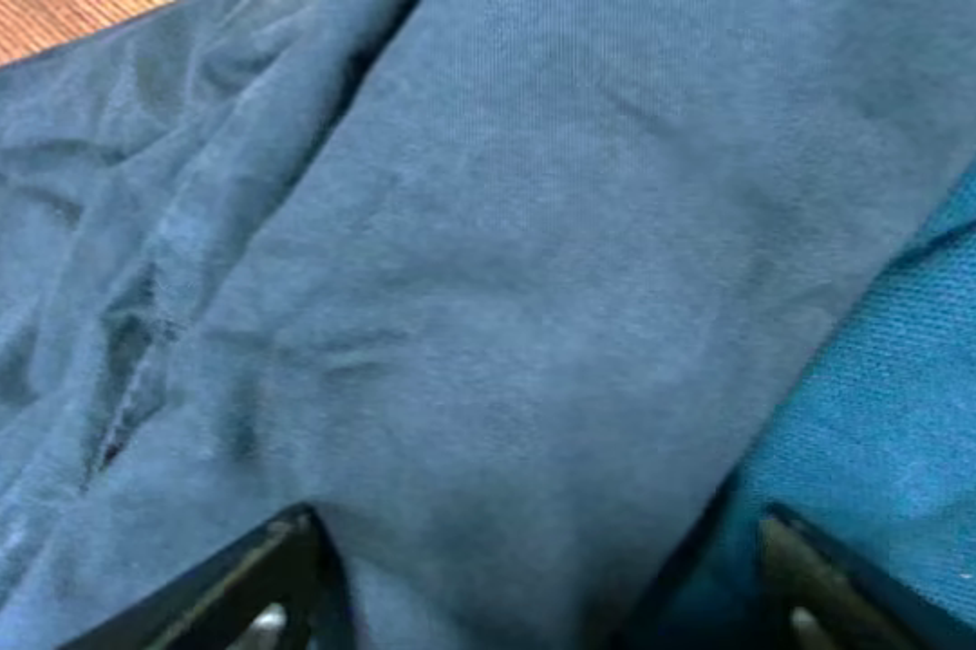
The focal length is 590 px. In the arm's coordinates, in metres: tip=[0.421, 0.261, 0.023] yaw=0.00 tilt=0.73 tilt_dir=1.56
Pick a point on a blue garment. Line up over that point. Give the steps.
Blue garment: pixel (942, 443)
Going straight down, the gripper lands at: (537, 533)
Error right in the picture ≈ 0.056 m
Error up in the picture ≈ 0.013 m
Picture right, in the arm's axes = (cos(yaw), sin(yaw)) = (cos(0.00), sin(0.00)) = (1.000, 0.000)
Picture up, in the arm's axes = (-sin(yaw), cos(yaw)) = (0.000, 1.000)
Move = error right × picture right + error up × picture up = 0.056 × (1.000, 0.000) + 0.013 × (0.000, 1.000) = (0.056, 0.013) m
Target = tip + move = (0.421, 0.261) + (0.056, 0.013) = (0.477, 0.274) m
Distance to move = √(0.056² + 0.013²) = 0.057 m
Already lined up (within 0.02 m)? 0.057 ≥ 0.02, so no
